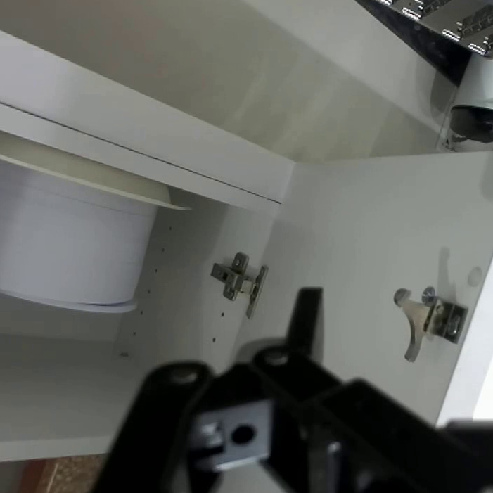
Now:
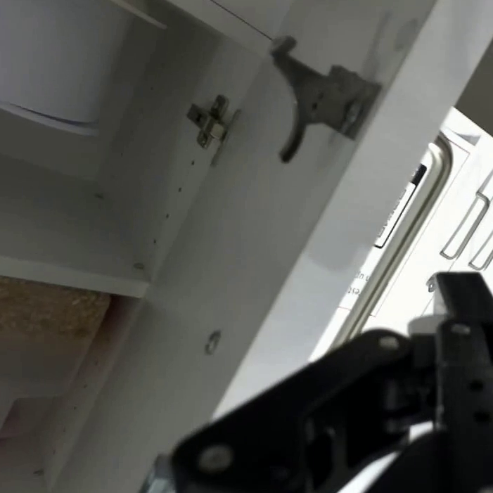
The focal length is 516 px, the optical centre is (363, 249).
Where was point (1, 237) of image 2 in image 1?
[67, 419]
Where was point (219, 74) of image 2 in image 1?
[233, 236]
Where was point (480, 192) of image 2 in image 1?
hidden
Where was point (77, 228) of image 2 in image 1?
[121, 393]
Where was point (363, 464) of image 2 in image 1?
on the gripper
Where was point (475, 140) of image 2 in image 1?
hidden
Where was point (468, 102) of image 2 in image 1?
hidden
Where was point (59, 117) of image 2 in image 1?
[108, 302]
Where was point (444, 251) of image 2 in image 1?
hidden
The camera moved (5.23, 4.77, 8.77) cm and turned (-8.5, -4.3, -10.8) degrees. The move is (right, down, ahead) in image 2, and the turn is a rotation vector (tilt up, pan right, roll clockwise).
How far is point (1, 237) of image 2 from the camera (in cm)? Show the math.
Same point in image 1: (67, 419)
Lens distortion: small
Corrected for the turn = (67, 419) rotated by (8.5, 4.3, 10.8) degrees = (106, 283)
Parallax in x = 106 − 1 = 105 px
Pixels from centre = 106 − 363 = -257 px
Depth = (focal length × move right − pixels from centre × move ahead) ÷ parallax = (516 × 5.23 − (-257) × 8.77) ÷ 105 = (2698.68 − (-2253.89)) ÷ 105 = 4952.57 ÷ 105 = 47.2 cm
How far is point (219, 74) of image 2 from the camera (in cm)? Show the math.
Same point in image 1: (233, 236)
Lens distortion: small
Corrected for the turn = (233, 236) rotated by (8.5, 4.3, 10.8) degrees = (283, 139)
Parallax in y = 139 − 74 = 65 px
Pixels from centre = 139 − 249 = -110 px
Depth = (focal length × move down − pixels from centre × move ahead) ÷ parallax = (516 × 4.77 − (-110) × 8.77) ÷ 65 = (2461.32 − (-964.7)) ÷ 65 = 3426.02 ÷ 65 = 52.7 cm
